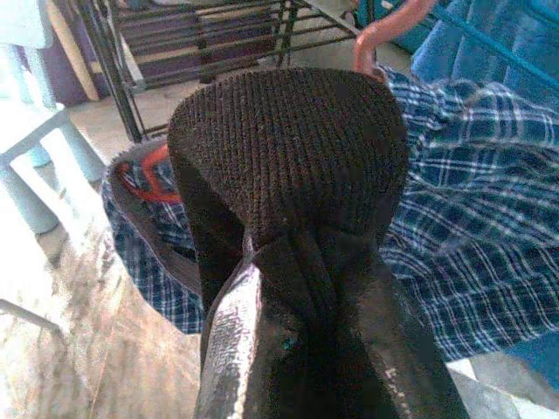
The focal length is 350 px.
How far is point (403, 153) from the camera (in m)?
0.07
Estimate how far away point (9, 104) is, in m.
0.90
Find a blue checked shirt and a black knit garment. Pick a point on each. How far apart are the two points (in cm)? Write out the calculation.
Blue checked shirt: at (500, 175), depth ≈ 20.6 cm
Black knit garment: at (300, 147), depth ≈ 6.7 cm
Offset across the image ≈ 12.5 cm
Depth offset = 20.6 − 6.7 = 13.9 cm
Total distance = √(offset across the image² + depth offset²) = √(12.5² + 13.9²) = 18.7 cm
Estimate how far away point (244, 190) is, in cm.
6.8
